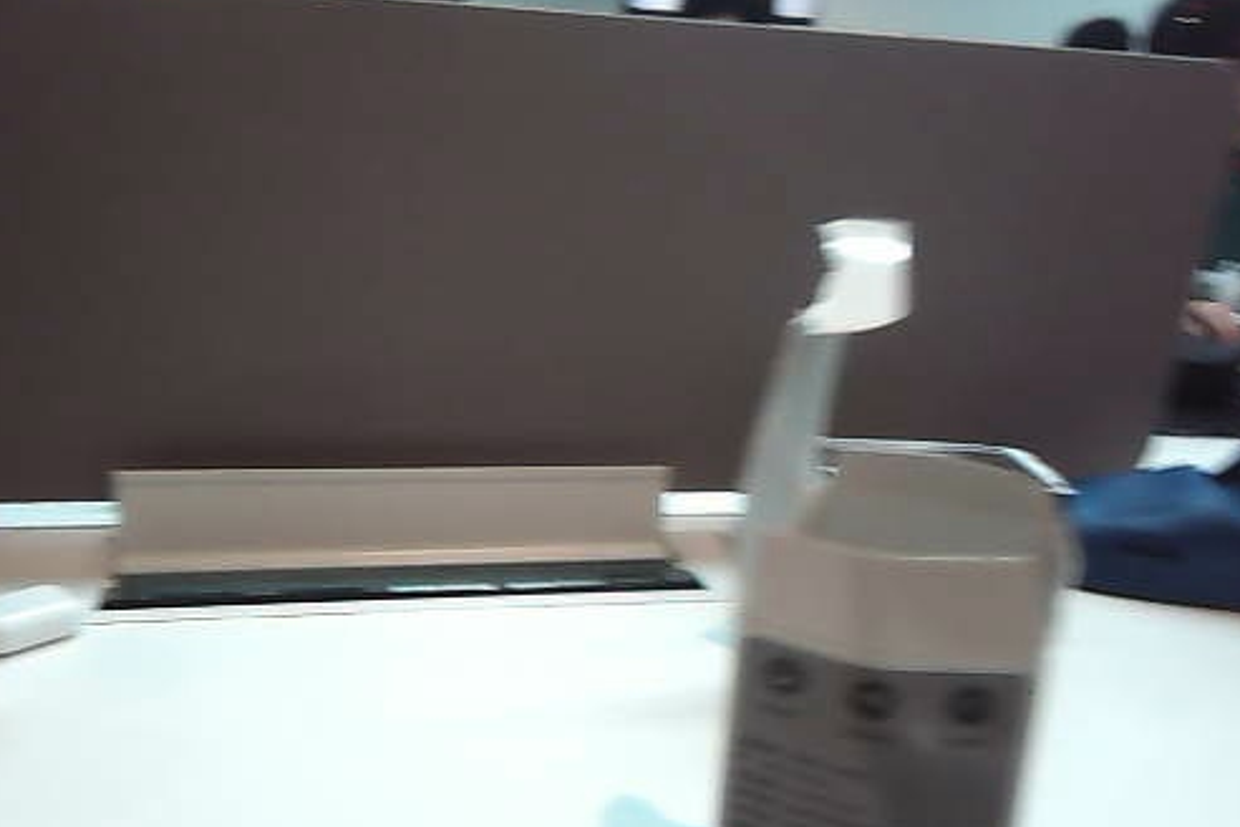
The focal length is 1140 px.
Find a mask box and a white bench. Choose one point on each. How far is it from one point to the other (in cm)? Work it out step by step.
Mask box: at (880, 775), depth ≈ 29.5 cm
White bench: at (255, 803), depth ≈ 49.2 cm
Difference in the image plane ≈ 21.6 cm
Depth difference = 49.2 − 29.5 = 19.7 cm
Straight-line distance = √(difference in the image plane² + depth difference²) = √(21.6² + 19.7²) = 29.2 cm
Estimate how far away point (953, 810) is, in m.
0.29
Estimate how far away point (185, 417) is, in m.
0.76
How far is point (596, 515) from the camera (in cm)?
80.2
